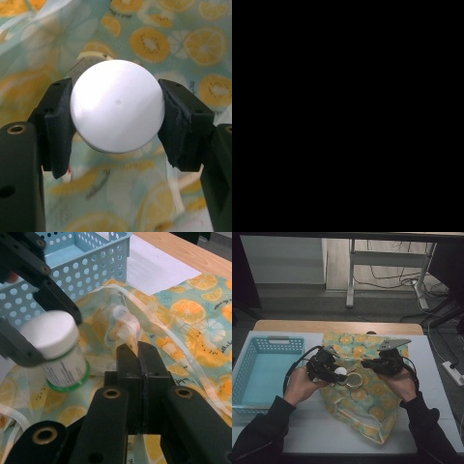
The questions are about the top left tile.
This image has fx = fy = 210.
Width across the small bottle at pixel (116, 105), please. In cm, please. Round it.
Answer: 4 cm
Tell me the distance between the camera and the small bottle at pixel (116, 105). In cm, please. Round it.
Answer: 8 cm
